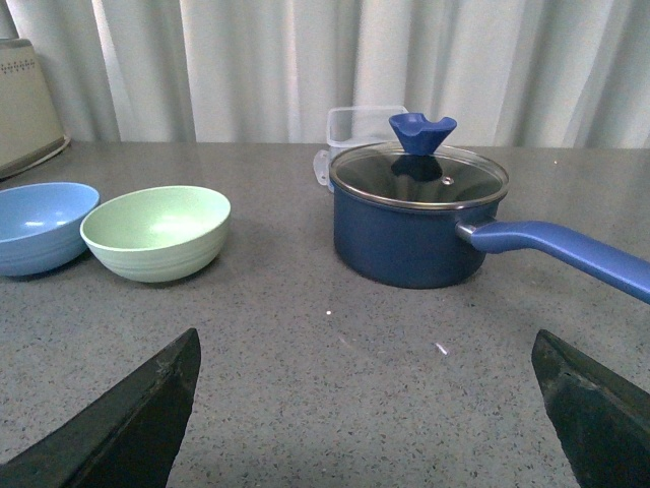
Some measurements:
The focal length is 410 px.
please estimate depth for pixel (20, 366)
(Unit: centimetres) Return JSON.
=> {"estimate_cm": 29.6}
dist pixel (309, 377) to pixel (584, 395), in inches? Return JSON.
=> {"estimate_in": 8.8}
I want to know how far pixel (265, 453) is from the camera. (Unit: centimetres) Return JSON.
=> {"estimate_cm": 23.9}
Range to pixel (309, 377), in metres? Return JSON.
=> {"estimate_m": 0.288}
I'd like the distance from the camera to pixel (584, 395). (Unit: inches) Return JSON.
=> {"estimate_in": 3.2}
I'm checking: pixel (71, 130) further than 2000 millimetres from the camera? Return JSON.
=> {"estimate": false}
